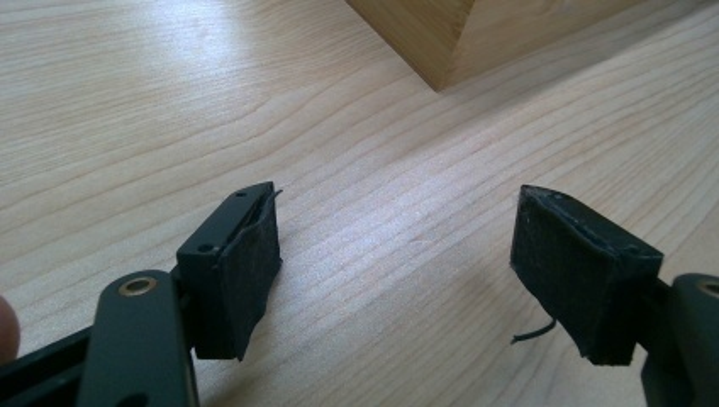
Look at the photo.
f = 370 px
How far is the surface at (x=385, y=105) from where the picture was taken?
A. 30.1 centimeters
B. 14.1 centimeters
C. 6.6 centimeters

B.

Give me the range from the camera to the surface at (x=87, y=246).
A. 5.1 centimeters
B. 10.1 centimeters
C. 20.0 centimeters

B.

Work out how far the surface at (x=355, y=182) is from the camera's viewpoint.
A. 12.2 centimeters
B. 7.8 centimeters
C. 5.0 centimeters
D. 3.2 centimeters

A.

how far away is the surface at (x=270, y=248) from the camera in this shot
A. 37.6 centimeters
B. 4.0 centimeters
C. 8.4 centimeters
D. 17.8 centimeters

C.

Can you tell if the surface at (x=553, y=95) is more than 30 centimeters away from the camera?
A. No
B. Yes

A.

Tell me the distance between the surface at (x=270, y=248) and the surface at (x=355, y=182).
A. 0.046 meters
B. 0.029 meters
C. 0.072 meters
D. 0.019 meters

A.

